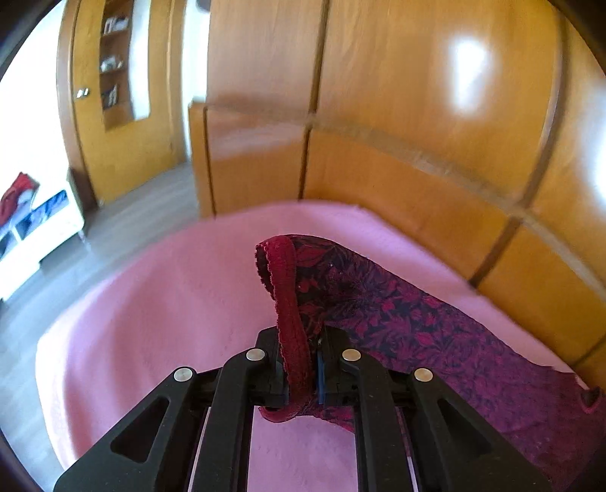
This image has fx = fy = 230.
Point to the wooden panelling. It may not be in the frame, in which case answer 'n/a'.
(416, 125)
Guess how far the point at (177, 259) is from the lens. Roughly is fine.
264mm
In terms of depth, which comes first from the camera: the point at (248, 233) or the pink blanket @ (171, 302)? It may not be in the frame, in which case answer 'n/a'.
The pink blanket @ (171, 302)
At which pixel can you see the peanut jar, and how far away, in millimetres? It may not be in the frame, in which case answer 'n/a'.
n/a
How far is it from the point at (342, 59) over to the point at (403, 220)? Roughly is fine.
269mm
